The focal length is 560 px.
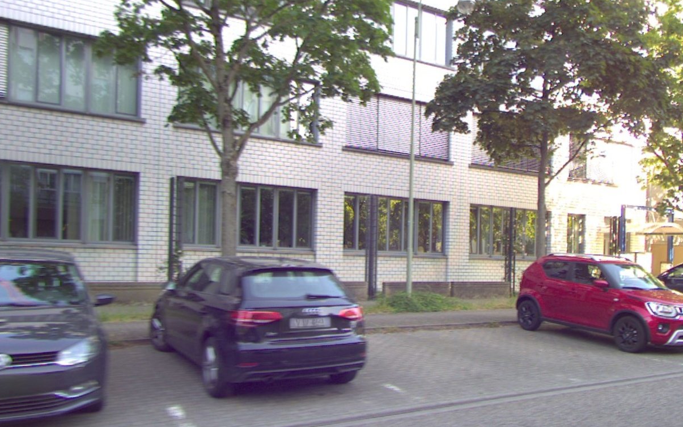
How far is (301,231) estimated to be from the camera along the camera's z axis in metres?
20.9

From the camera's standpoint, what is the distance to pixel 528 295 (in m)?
11.7

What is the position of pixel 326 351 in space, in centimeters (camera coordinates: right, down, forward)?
(-16, 141, 586)

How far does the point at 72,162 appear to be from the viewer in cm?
1567

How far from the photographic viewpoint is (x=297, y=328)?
5640 mm

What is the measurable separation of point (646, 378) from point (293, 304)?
4.91 metres

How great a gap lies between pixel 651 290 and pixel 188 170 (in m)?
12.8

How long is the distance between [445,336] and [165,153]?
10.5m

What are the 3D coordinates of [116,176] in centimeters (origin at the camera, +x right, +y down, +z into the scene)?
(-654, -101, 1675)

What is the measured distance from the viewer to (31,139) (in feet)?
50.0

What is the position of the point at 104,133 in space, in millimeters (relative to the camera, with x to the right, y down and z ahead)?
(-6573, -2107, 16075)

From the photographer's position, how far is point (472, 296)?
14953 millimetres

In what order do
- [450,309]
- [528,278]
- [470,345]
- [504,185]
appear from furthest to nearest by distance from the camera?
[504,185] > [450,309] > [528,278] > [470,345]

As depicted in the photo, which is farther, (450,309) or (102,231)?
(102,231)

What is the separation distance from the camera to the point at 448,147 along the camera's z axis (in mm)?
21778

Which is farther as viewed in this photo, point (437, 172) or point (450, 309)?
point (437, 172)

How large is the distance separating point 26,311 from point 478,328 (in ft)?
27.9

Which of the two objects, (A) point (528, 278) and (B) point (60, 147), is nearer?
(A) point (528, 278)

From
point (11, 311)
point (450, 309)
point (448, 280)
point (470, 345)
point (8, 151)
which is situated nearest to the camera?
point (11, 311)

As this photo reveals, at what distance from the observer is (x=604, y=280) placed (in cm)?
979

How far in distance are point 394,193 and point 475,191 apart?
3.87 m

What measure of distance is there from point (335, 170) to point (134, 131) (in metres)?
6.47

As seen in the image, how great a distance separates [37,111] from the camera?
15.3 m
